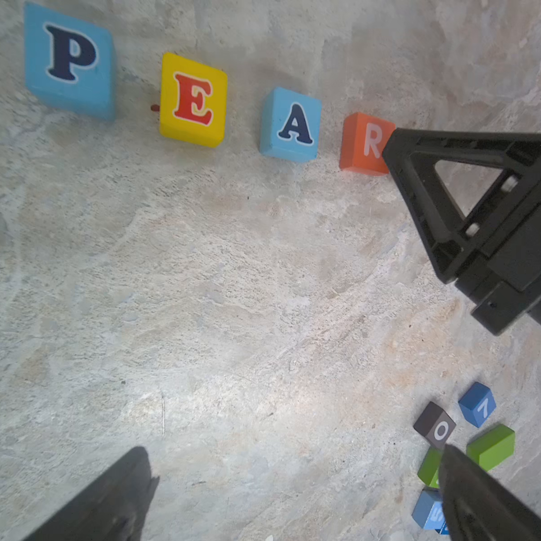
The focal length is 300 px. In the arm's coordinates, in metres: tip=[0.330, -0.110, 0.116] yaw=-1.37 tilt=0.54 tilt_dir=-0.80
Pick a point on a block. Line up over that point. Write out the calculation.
Block: at (67, 46)
Going straight down, the gripper lands at: (221, 341)
Gap right in the image ≈ -0.057 m
Gap up in the image ≈ 0.131 m
Image right, in the arm's axes = (cos(yaw), sin(yaw)) = (cos(-1.37), sin(-1.37)) = (0.199, -0.980)
Image up, in the arm's axes = (-sin(yaw), cos(yaw)) = (0.980, 0.199)
Move = gap right * image right + gap up * image up = -0.057 * (0.199, -0.980) + 0.131 * (0.980, 0.199) = (0.117, 0.082) m
Goal = tip + move = (0.330, -0.110) + (0.117, 0.082) = (0.447, -0.028) m
Distance to move = sqrt(0.117^2 + 0.082^2) = 0.143 m
Lined up before moving (within 0.02 m)? 0.143 >= 0.02, so no
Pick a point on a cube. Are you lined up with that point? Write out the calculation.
Cube: at (193, 98)
Going straight down, the gripper lands at: (221, 341)
Gap right in the image ≈ -0.011 m
Gap up in the image ≈ 0.120 m
Image right, in the arm's axes = (cos(yaw), sin(yaw)) = (cos(-1.37), sin(-1.37)) = (0.199, -0.980)
Image up, in the arm's axes = (-sin(yaw), cos(yaw)) = (0.980, 0.199)
Move = gap right * image right + gap up * image up = -0.011 * (0.199, -0.980) + 0.120 * (0.980, 0.199) = (0.115, 0.035) m
Goal = tip + move = (0.330, -0.110) + (0.115, 0.035) = (0.445, -0.075) m
Distance to move = sqrt(0.115^2 + 0.035^2) = 0.120 m
Lined up (within 0.02 m)? 0.120 >= 0.02, so no
